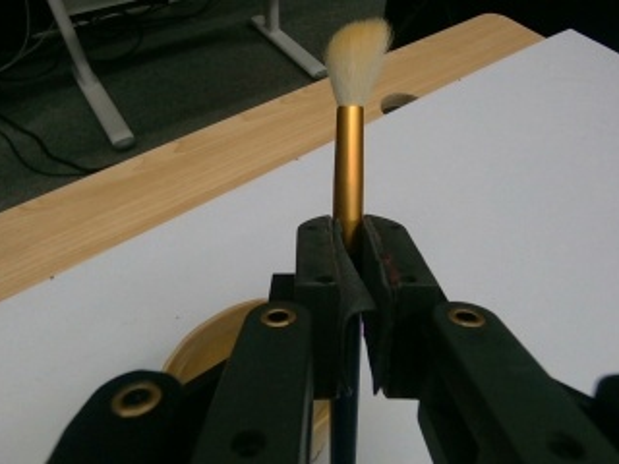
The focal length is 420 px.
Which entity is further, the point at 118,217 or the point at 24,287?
the point at 118,217

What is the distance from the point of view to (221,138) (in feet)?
1.303

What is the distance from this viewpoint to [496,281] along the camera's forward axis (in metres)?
0.292

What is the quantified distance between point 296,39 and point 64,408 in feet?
5.692

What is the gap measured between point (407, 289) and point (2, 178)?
1505 mm

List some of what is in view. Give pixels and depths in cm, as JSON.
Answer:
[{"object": "brush", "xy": [347, 174], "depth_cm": 11.3}]

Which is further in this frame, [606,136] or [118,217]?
[606,136]

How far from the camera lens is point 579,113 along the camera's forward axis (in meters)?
0.402

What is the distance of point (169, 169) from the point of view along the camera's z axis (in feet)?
1.221

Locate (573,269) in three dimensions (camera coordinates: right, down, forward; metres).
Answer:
(0.189, 0.027, 0.300)

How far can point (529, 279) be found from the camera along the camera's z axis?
29.4 centimetres

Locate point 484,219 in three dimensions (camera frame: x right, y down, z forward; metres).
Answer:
(0.135, -0.010, 0.323)

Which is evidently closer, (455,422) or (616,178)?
(455,422)

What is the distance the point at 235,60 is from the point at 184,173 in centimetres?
142.9

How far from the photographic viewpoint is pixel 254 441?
5.0 centimetres

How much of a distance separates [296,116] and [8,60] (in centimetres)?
166.7

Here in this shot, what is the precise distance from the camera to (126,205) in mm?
346

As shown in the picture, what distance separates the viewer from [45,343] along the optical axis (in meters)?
0.255
